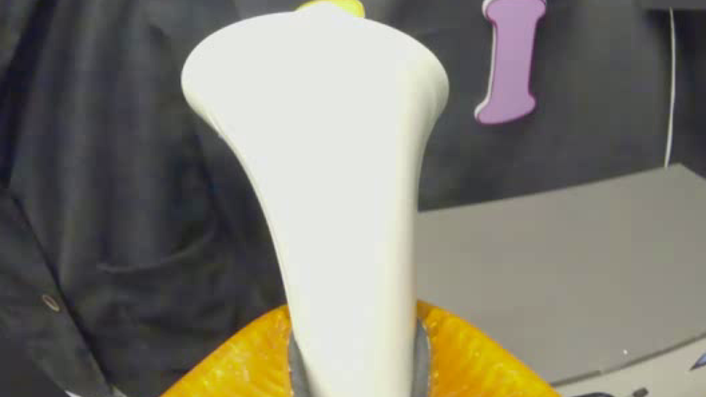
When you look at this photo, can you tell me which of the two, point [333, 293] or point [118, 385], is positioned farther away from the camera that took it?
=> point [118, 385]
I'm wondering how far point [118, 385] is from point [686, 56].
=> 118.0 centimetres
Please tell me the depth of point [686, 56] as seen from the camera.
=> 67.4 centimetres
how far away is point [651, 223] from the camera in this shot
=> 40.0 centimetres
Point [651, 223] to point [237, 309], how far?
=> 44.7 centimetres
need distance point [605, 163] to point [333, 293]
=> 94.6 centimetres
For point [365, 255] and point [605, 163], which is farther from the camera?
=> point [605, 163]
